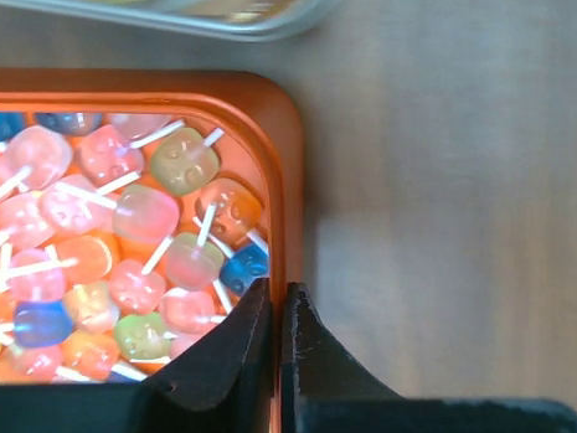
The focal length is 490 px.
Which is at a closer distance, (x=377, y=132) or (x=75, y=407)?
(x=75, y=407)

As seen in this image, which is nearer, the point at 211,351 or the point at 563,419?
the point at 563,419

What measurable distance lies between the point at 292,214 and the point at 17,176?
0.099 m

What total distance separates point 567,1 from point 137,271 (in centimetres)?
16.6

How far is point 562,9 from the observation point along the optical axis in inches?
5.54

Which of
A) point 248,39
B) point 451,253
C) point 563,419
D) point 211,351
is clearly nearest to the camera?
point 563,419

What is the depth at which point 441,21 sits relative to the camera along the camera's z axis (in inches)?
5.77

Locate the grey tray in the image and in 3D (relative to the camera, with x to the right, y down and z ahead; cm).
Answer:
(152,15), at (-4.3, -6.3, 15.1)

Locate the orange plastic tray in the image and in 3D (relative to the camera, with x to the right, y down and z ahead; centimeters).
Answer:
[152,83], at (-3.8, -3.7, 13.4)

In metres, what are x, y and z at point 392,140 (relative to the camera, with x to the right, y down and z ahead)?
(0.035, -0.026, 0.162)

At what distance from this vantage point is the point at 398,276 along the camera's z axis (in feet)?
0.592

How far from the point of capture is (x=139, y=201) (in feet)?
0.547

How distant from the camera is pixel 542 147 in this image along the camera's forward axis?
156 millimetres

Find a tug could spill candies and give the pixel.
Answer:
(89, 226)

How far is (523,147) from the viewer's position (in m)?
0.157

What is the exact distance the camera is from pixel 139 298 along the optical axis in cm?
18.0

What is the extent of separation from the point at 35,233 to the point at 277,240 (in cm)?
10.1

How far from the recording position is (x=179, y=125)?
15.5 cm

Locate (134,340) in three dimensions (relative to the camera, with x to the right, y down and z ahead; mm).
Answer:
(-58, 47, 186)

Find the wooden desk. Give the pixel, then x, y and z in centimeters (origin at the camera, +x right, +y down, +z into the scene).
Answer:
(499, 220), at (7.4, 0.1, 16.7)

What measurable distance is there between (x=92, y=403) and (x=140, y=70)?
5.79 inches
